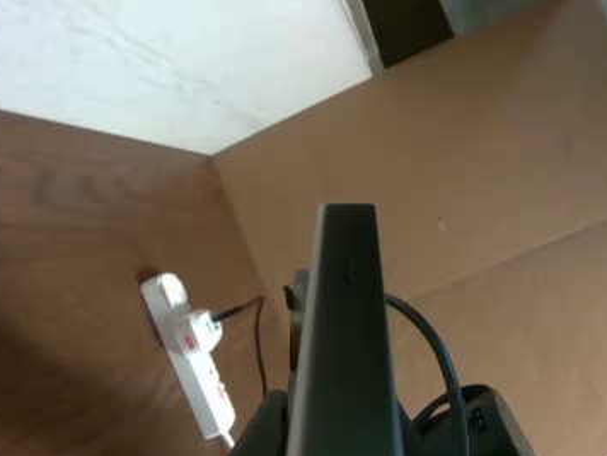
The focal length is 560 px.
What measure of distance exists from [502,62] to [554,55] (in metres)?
0.091

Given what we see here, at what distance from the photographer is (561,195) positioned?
3.128ft

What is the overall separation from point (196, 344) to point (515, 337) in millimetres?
604

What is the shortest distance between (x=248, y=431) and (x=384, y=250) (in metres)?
0.973

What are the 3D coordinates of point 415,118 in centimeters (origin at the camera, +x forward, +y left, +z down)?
(101.4, -20.7, -20.2)

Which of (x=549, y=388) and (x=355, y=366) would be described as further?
(x=549, y=388)

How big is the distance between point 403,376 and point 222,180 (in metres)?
0.517

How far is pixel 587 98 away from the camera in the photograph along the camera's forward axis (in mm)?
938

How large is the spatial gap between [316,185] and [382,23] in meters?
0.318

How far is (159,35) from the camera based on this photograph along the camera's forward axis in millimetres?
557

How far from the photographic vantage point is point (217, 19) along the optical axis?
57.5cm

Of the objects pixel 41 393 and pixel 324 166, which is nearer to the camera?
pixel 41 393

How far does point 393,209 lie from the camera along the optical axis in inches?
40.57

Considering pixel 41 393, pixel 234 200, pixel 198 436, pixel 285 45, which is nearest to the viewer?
pixel 41 393

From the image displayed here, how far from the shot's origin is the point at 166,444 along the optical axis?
1.987 feet

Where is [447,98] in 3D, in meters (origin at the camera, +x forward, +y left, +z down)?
(0.998, -0.264, -0.237)

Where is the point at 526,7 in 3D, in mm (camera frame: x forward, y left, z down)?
(962, -398, -393)

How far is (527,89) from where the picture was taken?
96.3 cm

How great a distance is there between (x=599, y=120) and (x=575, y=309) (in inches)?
13.18

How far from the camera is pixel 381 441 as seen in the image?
0.069 metres

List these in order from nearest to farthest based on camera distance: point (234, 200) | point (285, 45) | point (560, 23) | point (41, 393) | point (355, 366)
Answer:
point (355, 366) → point (41, 393) → point (285, 45) → point (560, 23) → point (234, 200)

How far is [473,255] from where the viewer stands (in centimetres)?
99.5

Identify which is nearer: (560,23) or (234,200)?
(560,23)
